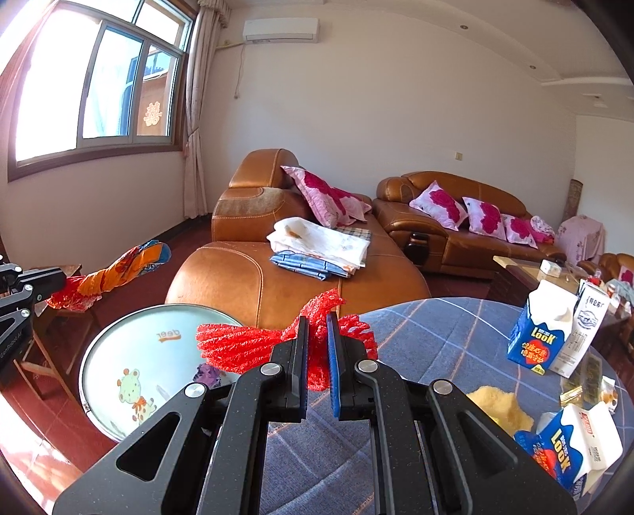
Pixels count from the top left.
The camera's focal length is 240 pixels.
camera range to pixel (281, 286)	82.8 centimeters
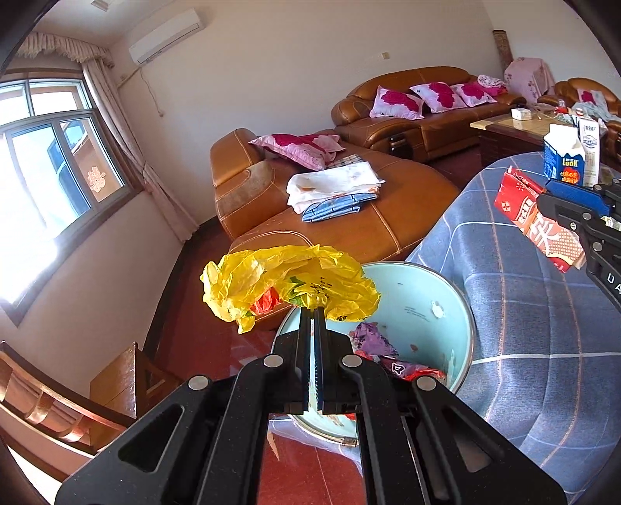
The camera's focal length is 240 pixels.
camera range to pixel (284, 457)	63.0 centimeters
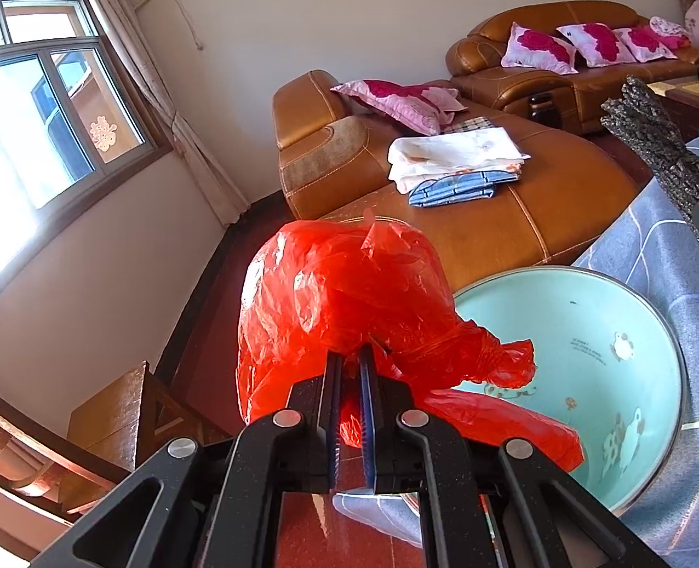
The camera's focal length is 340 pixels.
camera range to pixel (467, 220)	76.3 centimeters
